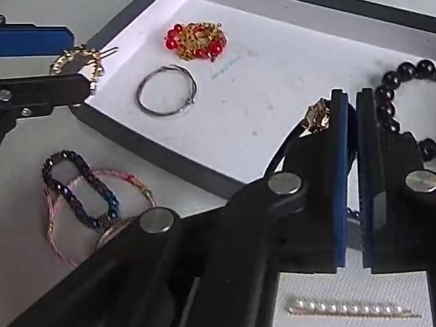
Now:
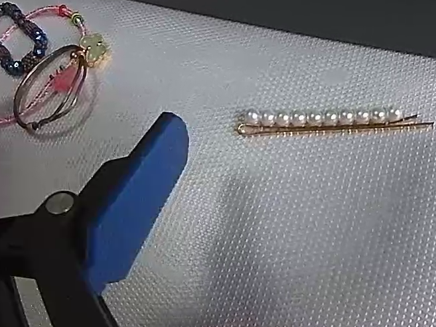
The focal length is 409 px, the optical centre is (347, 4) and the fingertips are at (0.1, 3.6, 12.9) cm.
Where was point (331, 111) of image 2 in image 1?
[353, 303]
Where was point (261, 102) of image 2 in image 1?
[304, 289]
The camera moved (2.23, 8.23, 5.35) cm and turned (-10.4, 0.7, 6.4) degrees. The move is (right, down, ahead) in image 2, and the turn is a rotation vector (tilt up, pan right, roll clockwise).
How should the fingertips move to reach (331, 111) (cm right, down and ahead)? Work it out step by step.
Match in image 1: (353, 303)
Lens distortion: too large to triangulate
Depth ≈ 14.4 cm
Right of the camera = (x − centre x) × depth ÷ focal length = (331 − 347) × 14.4 ÷ 409 = -0.6 cm
Down from the camera = (y − centre y) × depth ÷ focal length = (111 − 4) × 14.4 ÷ 409 = 3.8 cm
Offset = (right, down, depth) − fingertips = (-0.6, 3.8, 14.4) − (0.1, 3.6, 12.9) = (-0.7, 0.2, 1.5) cm
Between the fingers? maybe
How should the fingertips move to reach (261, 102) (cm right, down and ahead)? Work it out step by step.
Match in image 1: (304, 289)
Lens distortion: too large to triangulate
Depth ≈ 14.7 cm
Right of the camera ≈ -3.2 cm
Down from the camera ≈ 3.7 cm
Offset = (right, down, depth) − fingertips = (-3.2, 3.7, 14.7) − (0.1, 3.6, 12.9) = (-3.3, 0.1, 1.8) cm
Between the fingers? no
